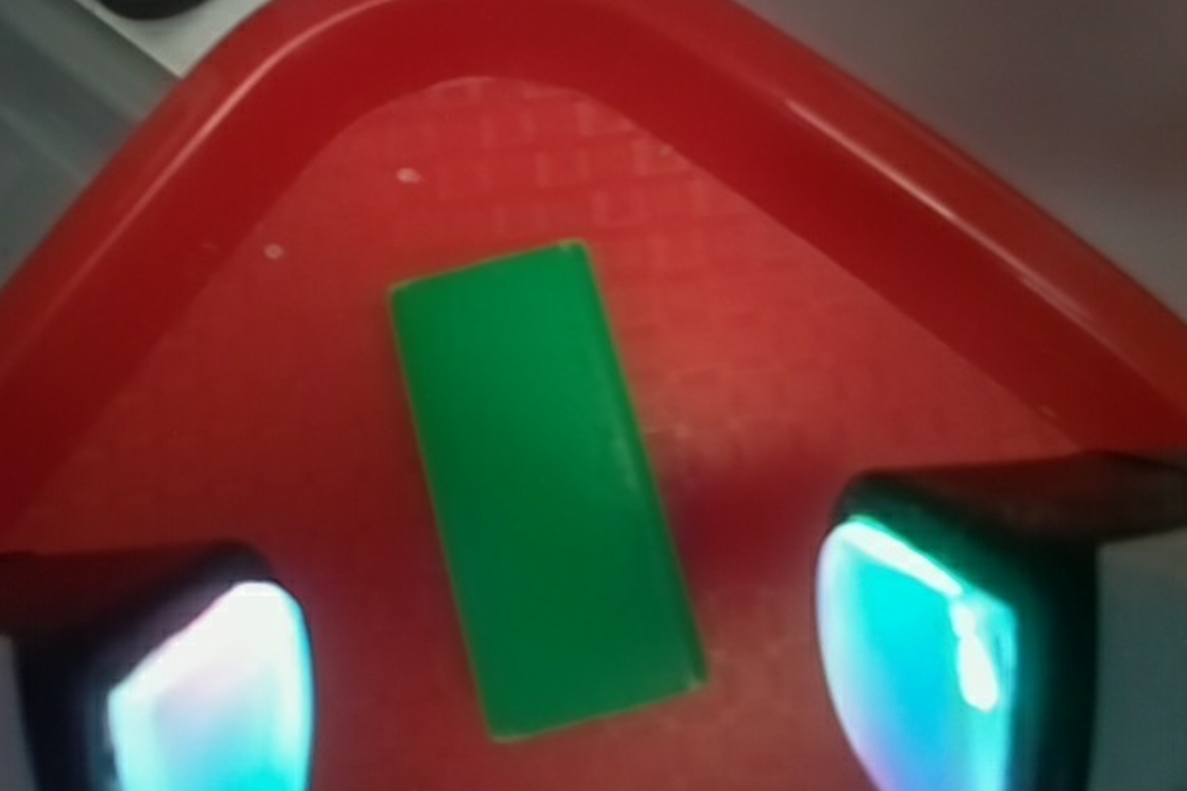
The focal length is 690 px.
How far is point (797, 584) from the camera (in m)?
0.099
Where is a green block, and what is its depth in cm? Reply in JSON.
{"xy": [536, 482], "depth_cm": 8.8}
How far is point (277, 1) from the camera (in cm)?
9.8
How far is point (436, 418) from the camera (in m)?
0.089
